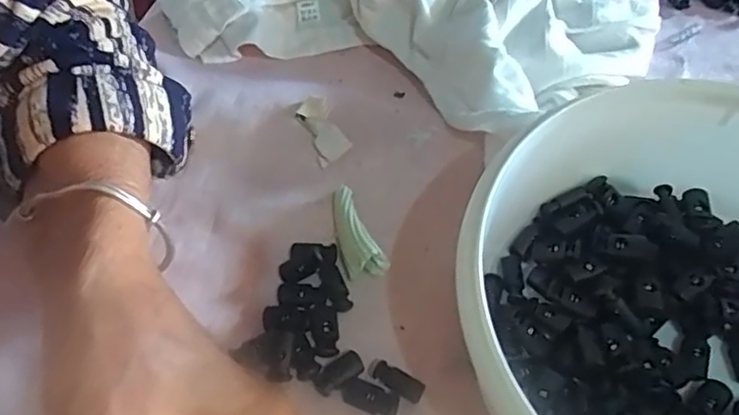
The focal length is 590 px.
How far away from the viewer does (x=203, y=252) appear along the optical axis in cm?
27.5

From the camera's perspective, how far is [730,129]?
232 millimetres

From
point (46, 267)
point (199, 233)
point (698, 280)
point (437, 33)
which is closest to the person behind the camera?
point (46, 267)

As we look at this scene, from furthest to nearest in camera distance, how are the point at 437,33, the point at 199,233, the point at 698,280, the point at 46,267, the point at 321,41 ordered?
the point at 321,41 > the point at 437,33 > the point at 199,233 > the point at 698,280 > the point at 46,267

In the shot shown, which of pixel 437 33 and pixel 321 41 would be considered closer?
pixel 437 33

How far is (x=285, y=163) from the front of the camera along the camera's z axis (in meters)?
0.296

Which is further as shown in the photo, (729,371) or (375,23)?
(375,23)

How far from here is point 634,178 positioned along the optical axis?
10.40 inches

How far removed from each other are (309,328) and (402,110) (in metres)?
0.126

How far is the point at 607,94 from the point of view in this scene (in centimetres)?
22.1

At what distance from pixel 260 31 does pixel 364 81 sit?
0.066m

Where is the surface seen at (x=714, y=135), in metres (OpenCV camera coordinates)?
(0.137, -0.029, 0.236)

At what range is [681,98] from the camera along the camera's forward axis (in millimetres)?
224

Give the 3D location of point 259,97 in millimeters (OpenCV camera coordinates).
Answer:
(-57, -57, 308)

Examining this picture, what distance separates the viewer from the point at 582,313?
23.9cm

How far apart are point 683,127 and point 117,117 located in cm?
22.9

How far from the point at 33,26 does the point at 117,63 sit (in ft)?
0.127

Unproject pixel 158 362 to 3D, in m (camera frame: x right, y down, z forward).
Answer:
(-0.063, 0.046, 0.176)

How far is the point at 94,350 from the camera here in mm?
171

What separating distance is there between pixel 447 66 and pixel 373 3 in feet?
0.185

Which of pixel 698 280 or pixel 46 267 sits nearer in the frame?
pixel 46 267

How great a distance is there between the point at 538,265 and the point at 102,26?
225 mm

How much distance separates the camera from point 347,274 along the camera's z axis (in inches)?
10.51
